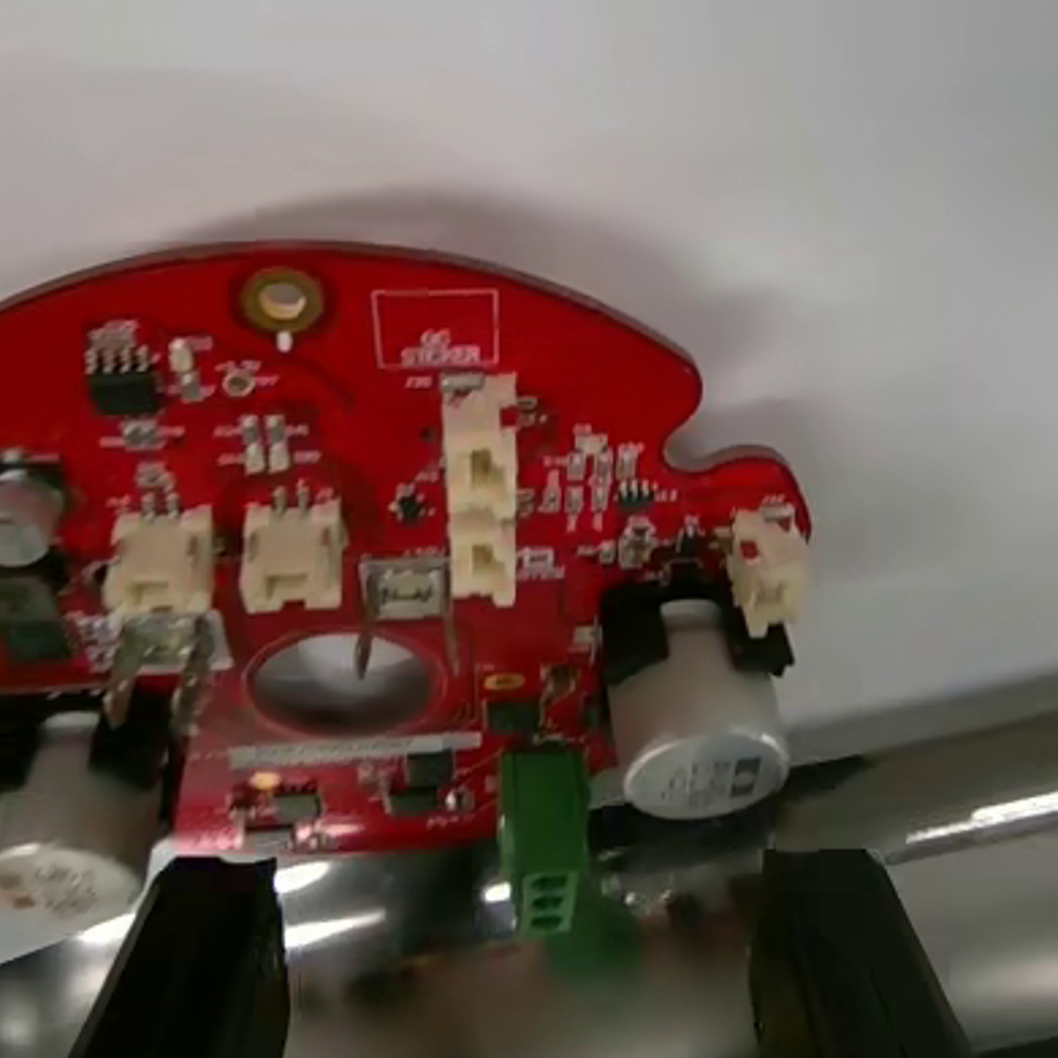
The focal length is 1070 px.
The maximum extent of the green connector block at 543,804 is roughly 2.2 centimeters.
